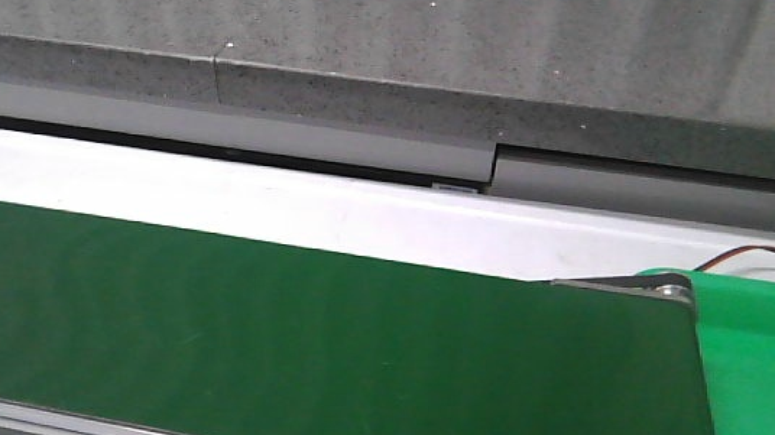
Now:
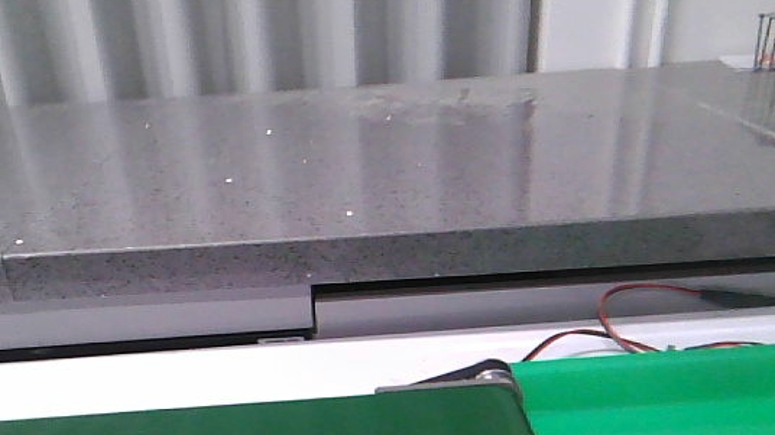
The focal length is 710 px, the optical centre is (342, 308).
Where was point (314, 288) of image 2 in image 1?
[501, 146]
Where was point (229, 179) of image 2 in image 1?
[433, 3]
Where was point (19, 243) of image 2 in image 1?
[230, 46]
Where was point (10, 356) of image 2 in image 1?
[205, 151]
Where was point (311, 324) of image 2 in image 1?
[487, 179]
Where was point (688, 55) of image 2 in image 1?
out of view
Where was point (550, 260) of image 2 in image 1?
[761, 166]
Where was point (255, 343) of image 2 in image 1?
[429, 186]
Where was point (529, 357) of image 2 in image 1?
[708, 265]
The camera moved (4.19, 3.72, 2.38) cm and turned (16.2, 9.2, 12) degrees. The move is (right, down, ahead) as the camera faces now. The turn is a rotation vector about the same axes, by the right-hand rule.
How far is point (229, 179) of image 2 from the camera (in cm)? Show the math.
In image 1: (433, 3)
Lens distortion: small
Corrected for the turn = (433, 3) rotated by (-16.2, -9.2, -12) degrees = (276, 220)
Shift in x = 276 - 229 = 47 px
Pixels from centre = 276 - 342 = -66 px
Depth = (focal length * move right - pixels from centre * move ahead) / shift = (710 * 4.19 - (-66) * 2.38) / 47 = (2974.9 - (-157.08)) / 47 = 3131.98 / 47 = 66.6 cm
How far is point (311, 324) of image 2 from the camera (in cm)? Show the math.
In image 1: (487, 179)
Lens distortion: small
Corrected for the turn = (487, 179) rotated by (-16.2, -9.2, -12) degrees = (362, 366)
Shift in x = 362 - 311 = 51 px
Pixels from centre = 362 - 342 = 20 px
Depth = (focal length * move right - pixels from centre * move ahead) / shift = (710 * 4.19 - 20 * 2.38) / 51 = (2974.9 - 47.6) / 51 = 2927.3 / 51 = 57.4 cm
